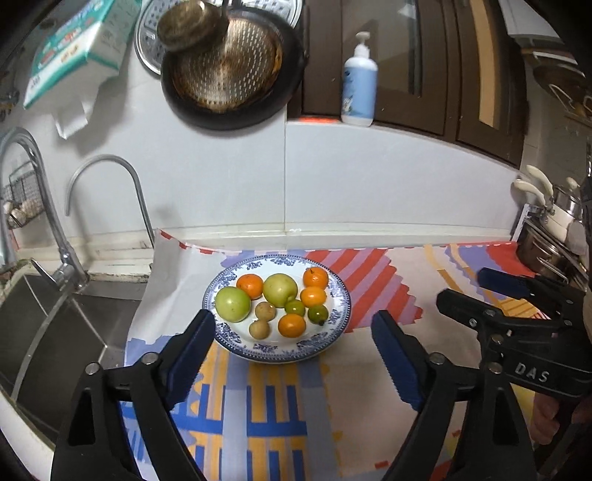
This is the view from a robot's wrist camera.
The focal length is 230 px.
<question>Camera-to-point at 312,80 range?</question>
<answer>Roughly 0.340 m</answer>
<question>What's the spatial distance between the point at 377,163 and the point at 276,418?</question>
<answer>Roughly 0.417 m</answer>
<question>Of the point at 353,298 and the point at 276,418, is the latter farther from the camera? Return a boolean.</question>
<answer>False</answer>
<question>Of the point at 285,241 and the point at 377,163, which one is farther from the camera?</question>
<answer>The point at 285,241</answer>
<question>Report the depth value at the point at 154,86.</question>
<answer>Roughly 0.255 m</answer>
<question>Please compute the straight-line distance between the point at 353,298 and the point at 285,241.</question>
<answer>Roughly 0.167 m</answer>
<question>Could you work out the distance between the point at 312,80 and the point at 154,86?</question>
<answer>Roughly 0.287 m</answer>
